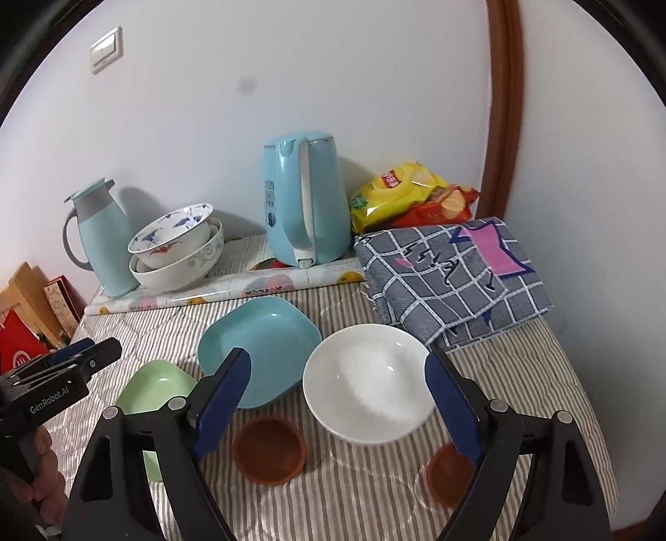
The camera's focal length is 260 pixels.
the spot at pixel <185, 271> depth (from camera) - 34.3 centimeters.
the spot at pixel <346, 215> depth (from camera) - 40.0 centimeters.
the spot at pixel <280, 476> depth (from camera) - 17.5 centimeters.
